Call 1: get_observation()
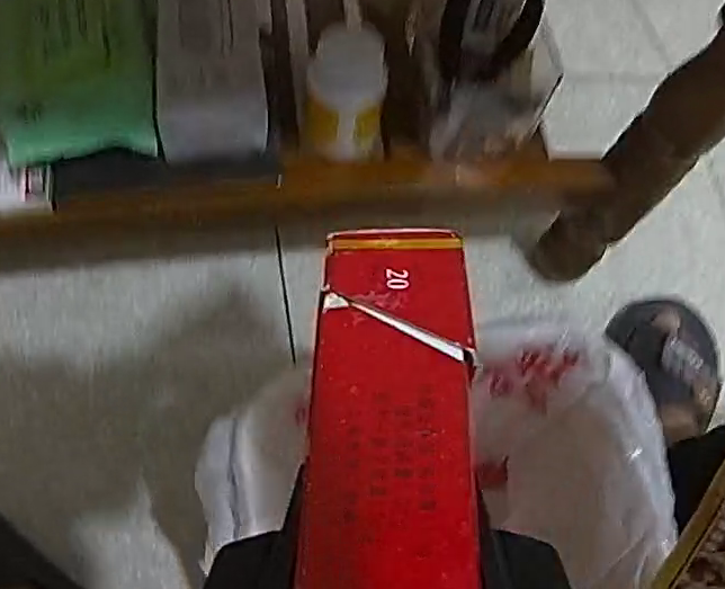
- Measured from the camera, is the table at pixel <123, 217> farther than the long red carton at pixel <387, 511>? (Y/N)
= Y.
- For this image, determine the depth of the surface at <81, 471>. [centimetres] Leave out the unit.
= 52.9
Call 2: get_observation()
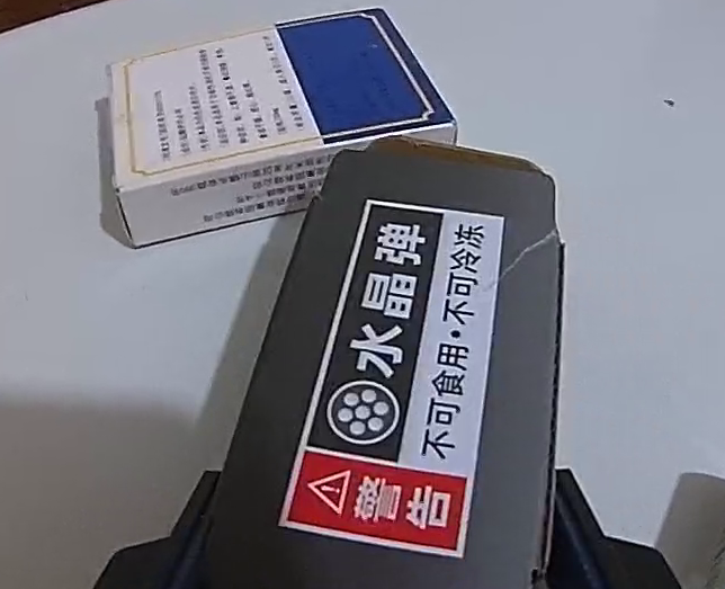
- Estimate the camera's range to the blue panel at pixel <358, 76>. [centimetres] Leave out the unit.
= 17.7
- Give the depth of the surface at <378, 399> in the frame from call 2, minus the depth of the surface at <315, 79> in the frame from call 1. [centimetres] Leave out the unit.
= -27.9
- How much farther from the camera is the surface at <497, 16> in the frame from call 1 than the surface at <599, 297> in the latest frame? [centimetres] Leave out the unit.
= 25.7
